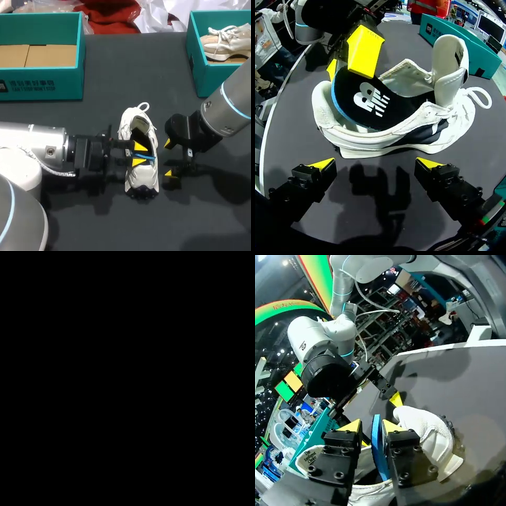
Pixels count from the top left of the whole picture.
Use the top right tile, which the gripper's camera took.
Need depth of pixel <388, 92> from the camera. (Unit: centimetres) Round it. 13
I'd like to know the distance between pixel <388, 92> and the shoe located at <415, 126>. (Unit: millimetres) 55
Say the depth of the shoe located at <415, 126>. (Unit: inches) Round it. 4
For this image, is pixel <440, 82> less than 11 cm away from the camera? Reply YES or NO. YES
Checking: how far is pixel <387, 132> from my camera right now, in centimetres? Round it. 11
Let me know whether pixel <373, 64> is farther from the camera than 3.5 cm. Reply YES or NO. YES
